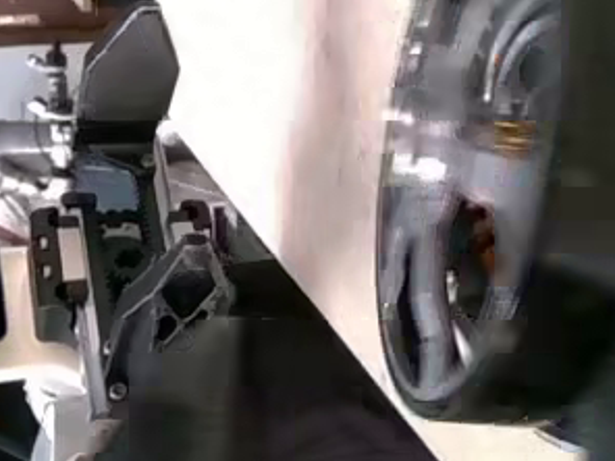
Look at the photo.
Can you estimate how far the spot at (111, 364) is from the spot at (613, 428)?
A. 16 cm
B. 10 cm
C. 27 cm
A

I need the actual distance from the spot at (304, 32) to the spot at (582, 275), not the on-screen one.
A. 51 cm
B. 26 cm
B

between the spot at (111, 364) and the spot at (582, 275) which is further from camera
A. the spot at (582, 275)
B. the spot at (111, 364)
B

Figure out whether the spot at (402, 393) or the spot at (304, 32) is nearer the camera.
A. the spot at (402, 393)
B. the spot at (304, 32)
A

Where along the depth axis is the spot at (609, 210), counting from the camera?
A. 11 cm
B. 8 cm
B

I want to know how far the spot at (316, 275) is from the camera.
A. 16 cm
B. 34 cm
B

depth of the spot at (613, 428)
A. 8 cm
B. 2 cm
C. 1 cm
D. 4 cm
A

